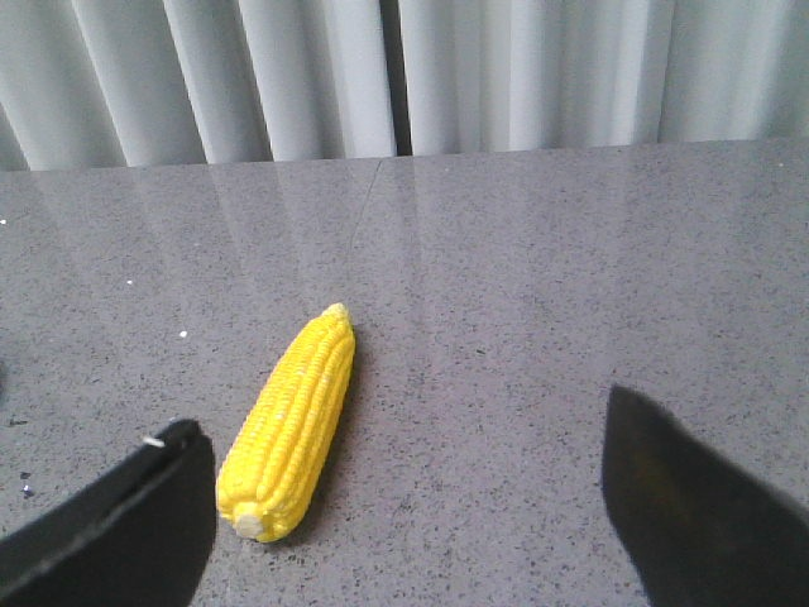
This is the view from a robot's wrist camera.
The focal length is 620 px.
[INFO] fingertip advance needed to reach the corn (mm): 164
[INFO] pre-approach end effector alignment for the corn (mm; use signs: + is left and down): (68, 120)
